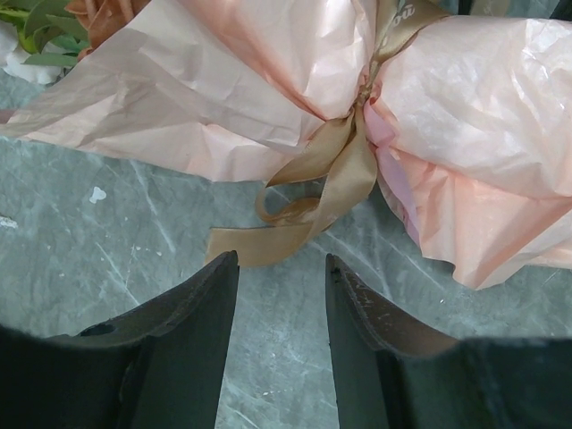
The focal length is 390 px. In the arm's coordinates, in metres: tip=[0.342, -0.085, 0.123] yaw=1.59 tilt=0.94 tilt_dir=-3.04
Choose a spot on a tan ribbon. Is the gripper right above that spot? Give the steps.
Tan ribbon: pixel (335, 156)
Where the gripper would land: (305, 251)
Offset right in the picture ≈ 0.020 m
Offset up in the picture ≈ 0.051 m
Picture right, in the arm's axes = (cos(yaw), sin(yaw)) = (cos(1.59), sin(1.59)) = (-0.019, 1.000)
Picture up, in the arm's axes = (-sin(yaw), cos(yaw)) = (-1.000, -0.019)
Move = offset right × picture right + offset up × picture up = 0.020 × (-0.019, 1.000) + 0.051 × (-1.000, -0.019) = (-0.051, 0.019) m
Goal = tip + move = (0.342, -0.085) + (-0.051, 0.019) = (0.291, -0.066) m
Distance to move = √((-0.051)² + 0.019²) = 0.054 m
Lined up (within 0.02 m)? 0.054 ≥ 0.02, so no
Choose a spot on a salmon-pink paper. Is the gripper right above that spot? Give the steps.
Salmon-pink paper: pixel (522, 111)
Where the gripper would land: (305, 251)
Offset right in the picture ≈ 0.113 m
Offset up in the picture ≈ 0.074 m
Picture right, in the arm's axes = (cos(yaw), sin(yaw)) = (cos(1.59), sin(1.59)) = (-0.019, 1.000)
Picture up, in the arm's axes = (-sin(yaw), cos(yaw)) = (-1.000, -0.019)
Move = offset right × picture right + offset up × picture up = 0.113 × (-0.019, 1.000) + 0.074 × (-1.000, -0.019) = (-0.076, 0.112) m
Goal = tip + move = (0.342, -0.085) + (-0.076, 0.112) = (0.266, 0.027) m
Distance to move = √((-0.076)² + 0.112²) = 0.135 m
Lined up (within 0.02 m)? 0.135 ≥ 0.02, so no
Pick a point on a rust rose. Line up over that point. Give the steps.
Rust rose: pixel (114, 18)
Where the gripper would land: (305, 251)
Offset right in the picture ≈ -0.074 m
Offset up in the picture ≈ 0.102 m
Picture right, in the arm's axes = (cos(yaw), sin(yaw)) = (cos(1.59), sin(1.59)) = (-0.019, 1.000)
Picture up, in the arm's axes = (-sin(yaw), cos(yaw)) = (-1.000, -0.019)
Move = offset right × picture right + offset up × picture up = -0.074 × (-0.019, 1.000) + 0.102 × (-1.000, -0.019) = (-0.101, -0.076) m
Goal = tip + move = (0.342, -0.085) + (-0.101, -0.076) = (0.241, -0.161) m
Distance to move = √((-0.101)² + (-0.076)²) = 0.126 m
Lined up to begin with (within 0.02 m)? 0.126 ≥ 0.02, so no
